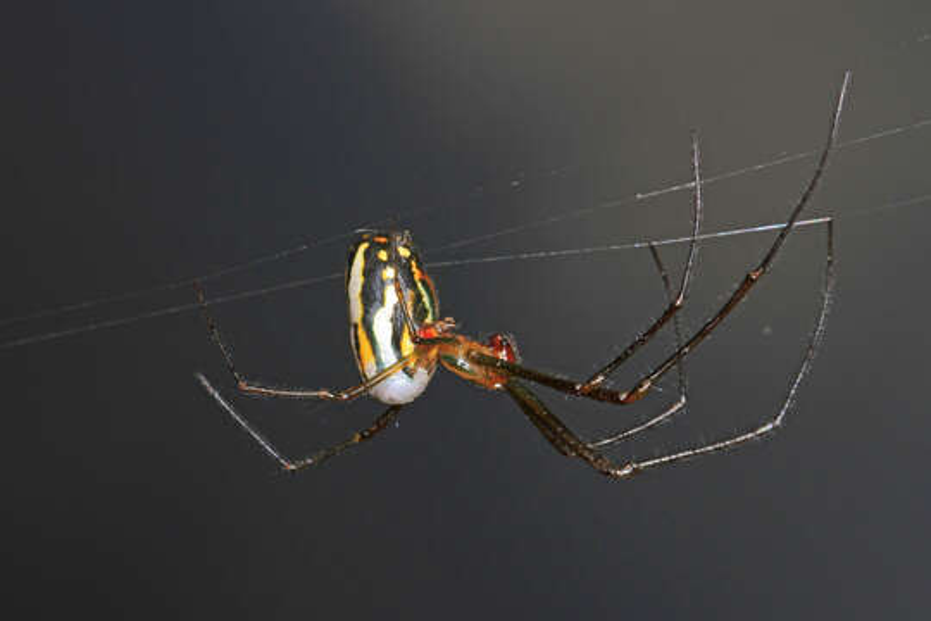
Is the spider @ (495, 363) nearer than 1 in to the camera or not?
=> No.
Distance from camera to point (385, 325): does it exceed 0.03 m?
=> Yes.
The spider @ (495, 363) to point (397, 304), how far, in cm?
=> 0.5 cm.
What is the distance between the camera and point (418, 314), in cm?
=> 5.0 cm.
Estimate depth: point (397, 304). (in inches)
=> 1.9 in.
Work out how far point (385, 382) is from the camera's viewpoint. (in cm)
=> 4.9 cm.
